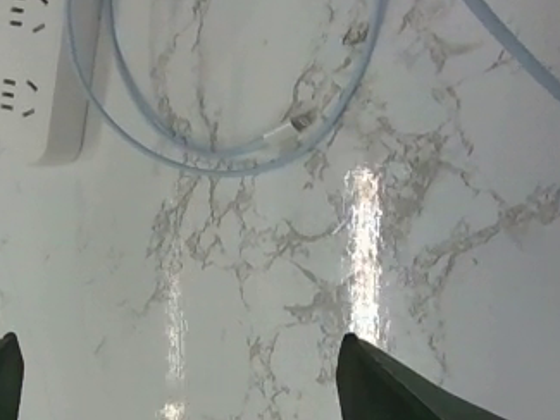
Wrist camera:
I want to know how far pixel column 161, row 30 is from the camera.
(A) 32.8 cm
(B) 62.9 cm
(A)
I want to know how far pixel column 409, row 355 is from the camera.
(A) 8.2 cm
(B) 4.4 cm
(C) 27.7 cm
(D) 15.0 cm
(C)
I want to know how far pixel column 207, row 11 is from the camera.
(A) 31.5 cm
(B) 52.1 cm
(A)
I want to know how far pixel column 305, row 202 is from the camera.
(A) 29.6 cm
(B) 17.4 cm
(A)
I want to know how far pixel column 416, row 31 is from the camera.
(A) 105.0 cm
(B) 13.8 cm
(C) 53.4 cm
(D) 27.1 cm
(D)
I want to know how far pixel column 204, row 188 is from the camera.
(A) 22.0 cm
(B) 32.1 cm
(B)
